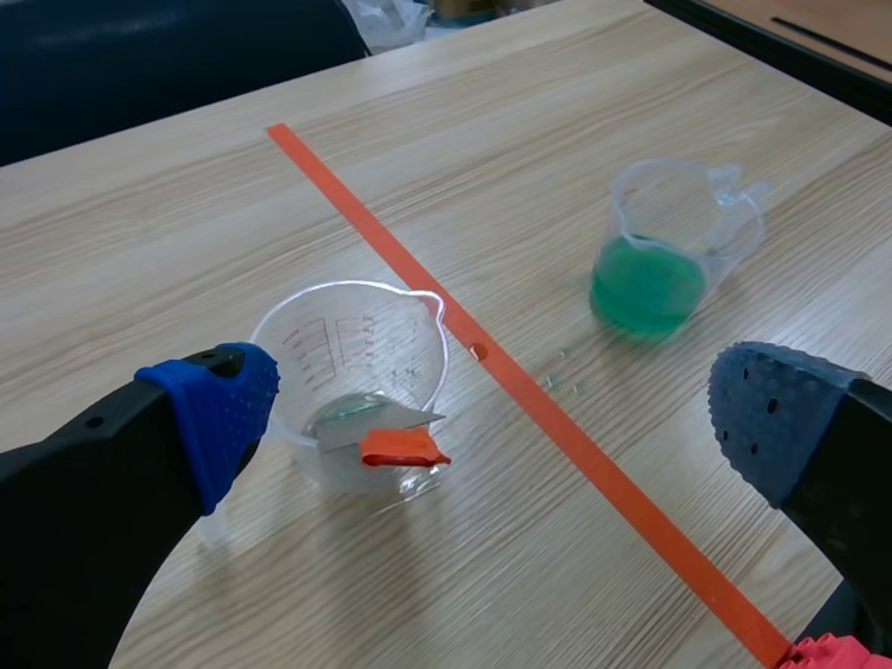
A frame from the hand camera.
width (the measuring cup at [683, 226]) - 82 mm
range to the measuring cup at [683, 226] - 382 mm
